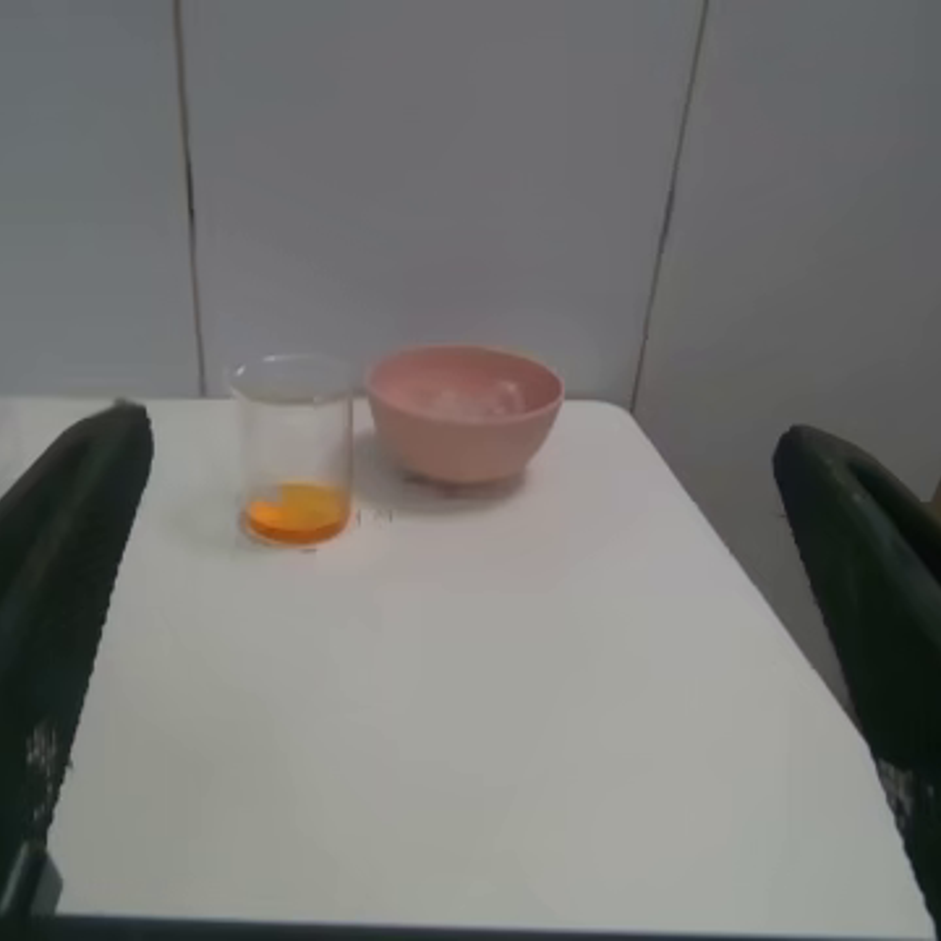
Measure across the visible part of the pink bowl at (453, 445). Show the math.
True size: about 12.8 cm
Edge pixels: (372, 414), (555, 414)
Apparent size = 555 - 372 = 183 px
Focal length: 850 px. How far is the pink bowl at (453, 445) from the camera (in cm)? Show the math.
Distance = focal length * true size / apparent size = 850 * 12.8 / 183 = 59.5 cm
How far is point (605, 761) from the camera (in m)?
0.41
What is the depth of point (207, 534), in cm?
57.1
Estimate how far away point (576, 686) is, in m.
0.45
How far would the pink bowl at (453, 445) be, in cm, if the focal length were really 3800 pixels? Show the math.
Distance = focal length * true size / apparent size = 3800 * 12.8 / 183 = 265.8 cm
